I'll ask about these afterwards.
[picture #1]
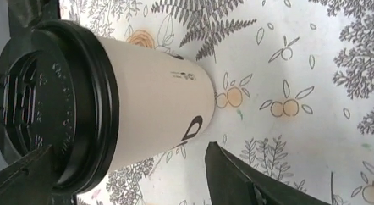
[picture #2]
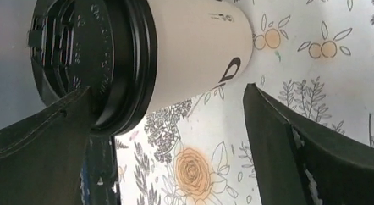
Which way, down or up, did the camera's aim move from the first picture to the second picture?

down

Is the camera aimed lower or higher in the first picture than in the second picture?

higher

